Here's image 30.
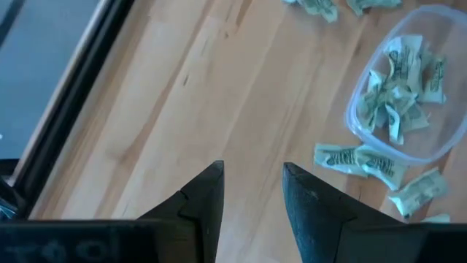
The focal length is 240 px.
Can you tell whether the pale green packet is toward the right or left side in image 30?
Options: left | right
right
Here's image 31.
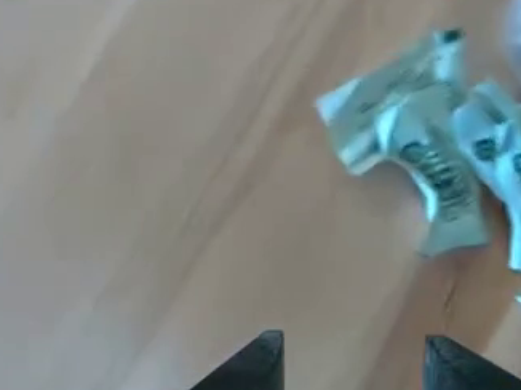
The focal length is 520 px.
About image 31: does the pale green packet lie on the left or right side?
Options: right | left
right
